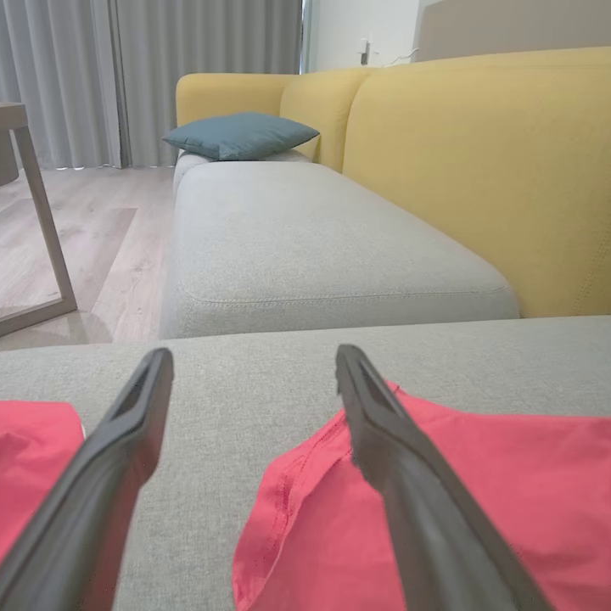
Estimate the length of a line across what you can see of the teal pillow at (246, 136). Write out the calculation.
Actual size ≈ 63.3 cm
Edge pixels: (165, 136), (315, 136)
Size in pixels = 315 − 165 = 150 px
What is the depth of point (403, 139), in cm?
108.8
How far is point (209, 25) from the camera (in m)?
3.108
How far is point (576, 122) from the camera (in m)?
0.583
